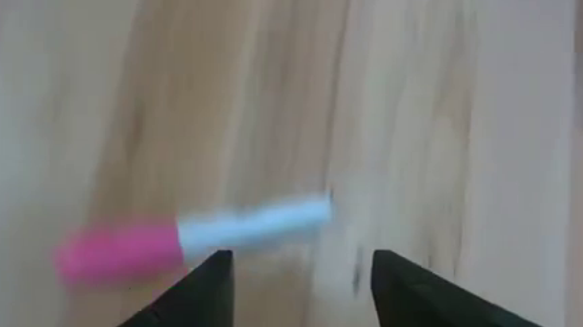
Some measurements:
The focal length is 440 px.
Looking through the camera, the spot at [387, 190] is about 16.1 centimetres away.
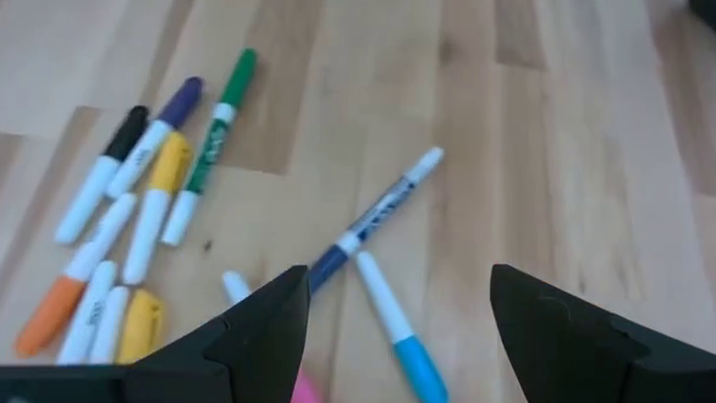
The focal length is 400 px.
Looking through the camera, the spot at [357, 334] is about 20.5 centimetres away.
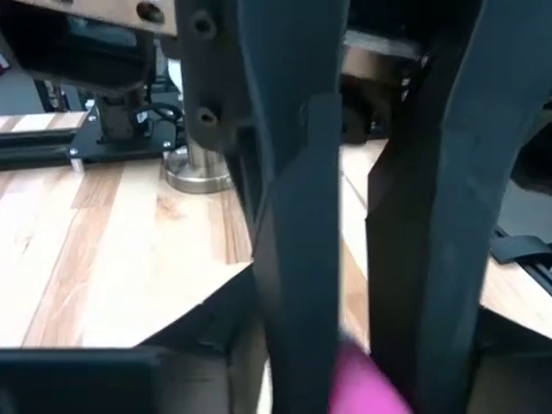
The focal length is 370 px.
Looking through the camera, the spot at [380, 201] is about 8.5 centimetres away.
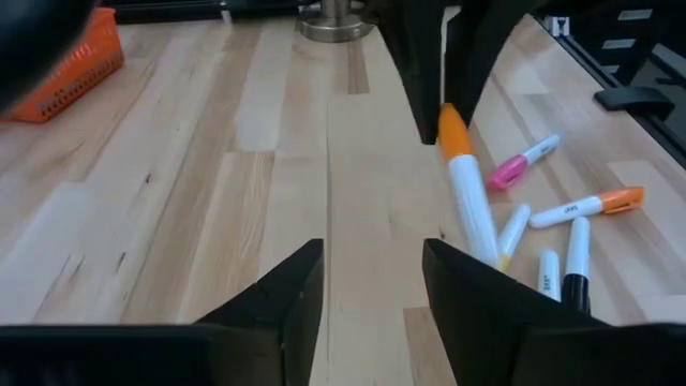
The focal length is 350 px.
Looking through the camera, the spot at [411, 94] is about 17.7 centimetres away.
